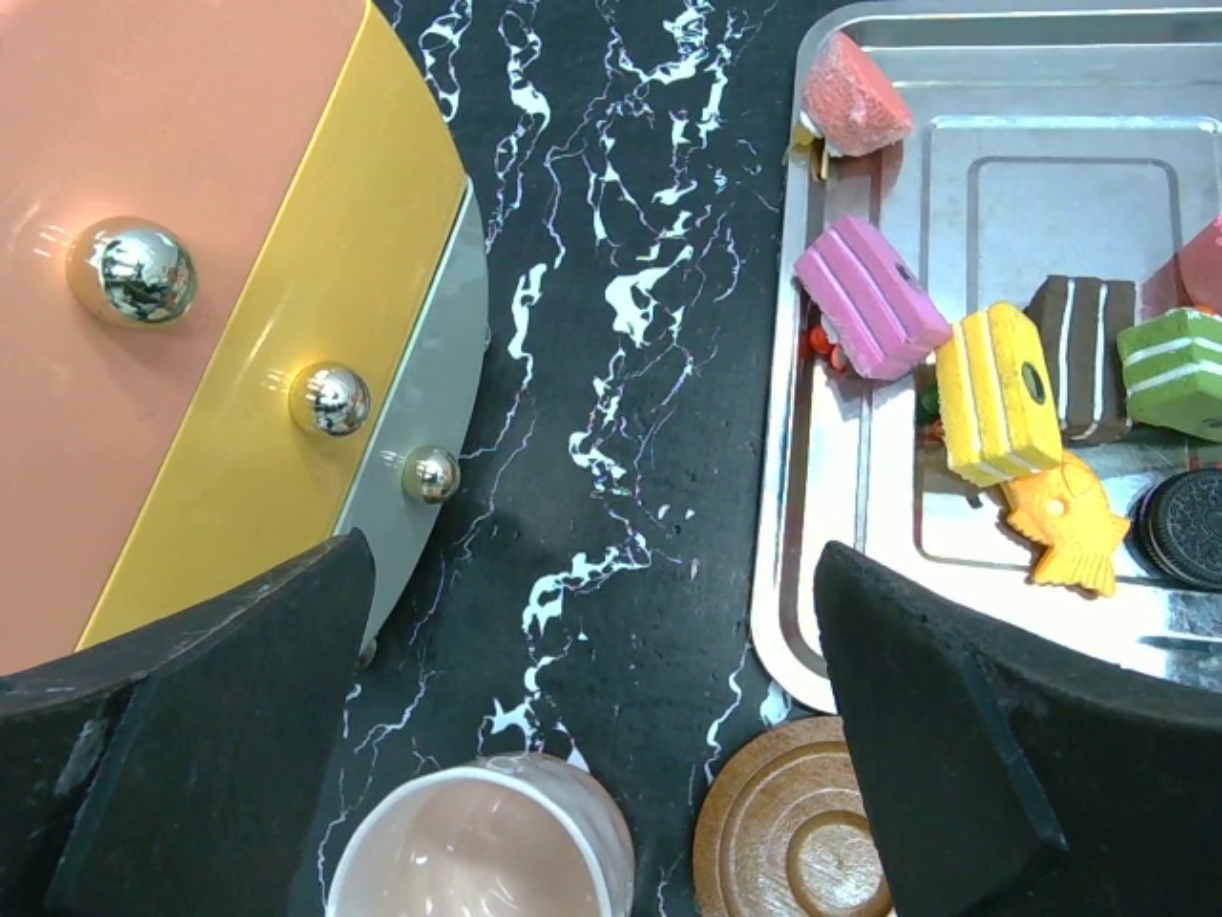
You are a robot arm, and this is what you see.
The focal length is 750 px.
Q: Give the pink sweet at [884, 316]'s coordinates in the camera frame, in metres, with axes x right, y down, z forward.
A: (0.116, -0.059, 0.300)
